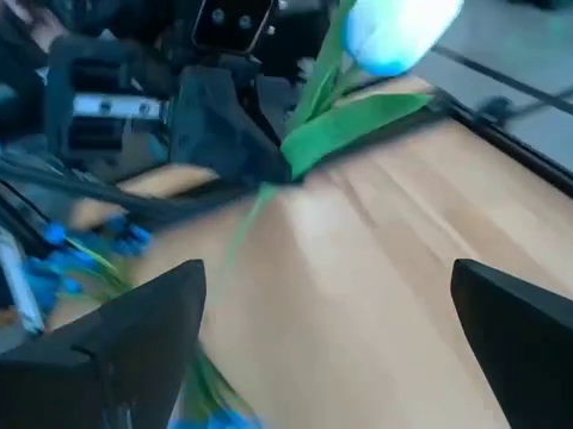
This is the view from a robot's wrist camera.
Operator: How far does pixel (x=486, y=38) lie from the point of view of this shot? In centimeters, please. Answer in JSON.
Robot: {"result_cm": 266.4}
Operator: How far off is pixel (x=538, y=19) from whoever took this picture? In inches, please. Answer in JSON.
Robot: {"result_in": 104.5}
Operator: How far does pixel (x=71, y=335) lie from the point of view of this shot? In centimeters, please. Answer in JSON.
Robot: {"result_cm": 6.5}
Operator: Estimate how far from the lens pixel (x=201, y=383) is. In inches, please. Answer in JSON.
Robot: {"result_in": 16.9}
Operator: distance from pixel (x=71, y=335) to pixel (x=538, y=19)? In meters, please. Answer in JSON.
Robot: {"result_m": 3.438}
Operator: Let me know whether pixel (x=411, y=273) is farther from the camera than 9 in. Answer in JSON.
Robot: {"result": true}
